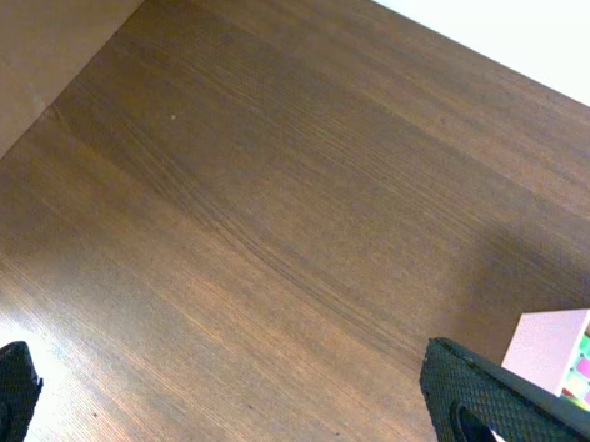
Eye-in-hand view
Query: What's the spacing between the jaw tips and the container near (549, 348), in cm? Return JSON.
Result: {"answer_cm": 43.1}
